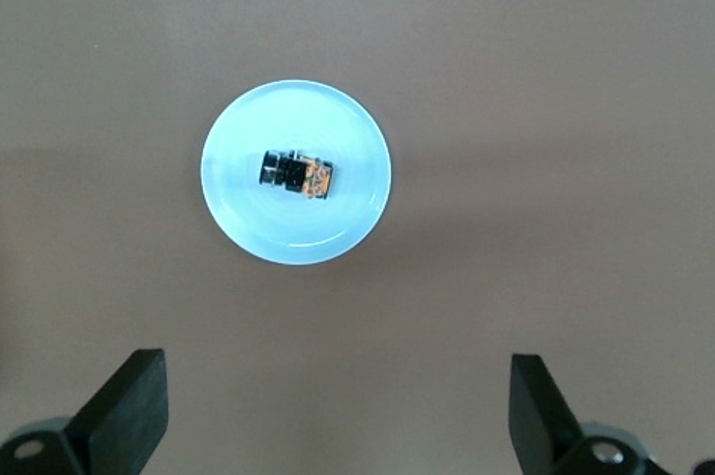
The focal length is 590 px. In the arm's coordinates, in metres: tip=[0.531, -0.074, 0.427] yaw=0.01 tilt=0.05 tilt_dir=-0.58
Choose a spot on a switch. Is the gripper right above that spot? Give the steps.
Switch: at (296, 173)
Going straight down, the gripper lands at: (350, 154)
Error right in the picture ≈ -0.052 m
Error up in the picture ≈ -0.014 m
Picture right, in the arm's axes = (cos(yaw), sin(yaw)) = (cos(0.01), sin(0.01)) = (1.000, 0.010)
Picture up, in the arm's axes = (-sin(yaw), cos(yaw)) = (-0.010, 1.000)
Move = error right × picture right + error up × picture up = -0.052 × (1.000, 0.010) + (-0.014) × (-0.010, 1.000) = (-0.052, -0.015) m
Goal = tip + move = (0.531, -0.074) + (-0.052, -0.015) = (0.479, -0.089) m
Length of the move = √((-0.052)² + (-0.015)²) = 0.054 m
Lined up (within 0.02 m)? 0.054 ≥ 0.02, so no
